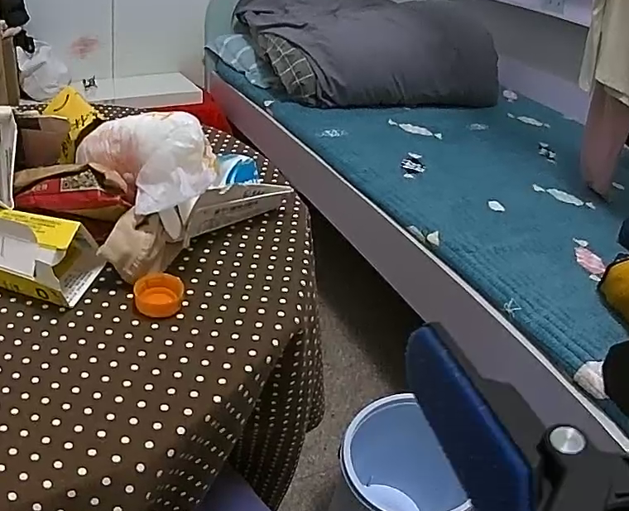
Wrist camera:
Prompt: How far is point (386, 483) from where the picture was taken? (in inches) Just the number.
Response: 36.5

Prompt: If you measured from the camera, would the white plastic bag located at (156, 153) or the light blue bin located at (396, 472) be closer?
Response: white plastic bag

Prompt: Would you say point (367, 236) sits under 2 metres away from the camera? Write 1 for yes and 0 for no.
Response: 1

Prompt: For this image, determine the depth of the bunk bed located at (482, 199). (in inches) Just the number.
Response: 43.6

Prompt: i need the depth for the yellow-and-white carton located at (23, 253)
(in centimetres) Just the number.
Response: 26.5

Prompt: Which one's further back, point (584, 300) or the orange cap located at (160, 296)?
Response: point (584, 300)

